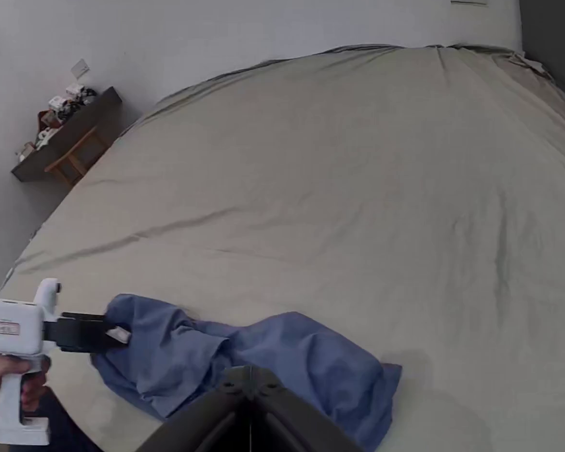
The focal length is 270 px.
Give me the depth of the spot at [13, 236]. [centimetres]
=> Maybe 145.0 cm.
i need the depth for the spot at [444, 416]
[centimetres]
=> 20.1 cm from the camera.
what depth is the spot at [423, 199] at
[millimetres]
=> Its depth is about 398 mm.
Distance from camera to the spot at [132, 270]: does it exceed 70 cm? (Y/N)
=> N
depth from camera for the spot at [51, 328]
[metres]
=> It's 0.239 m away.
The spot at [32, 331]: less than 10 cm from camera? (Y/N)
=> N
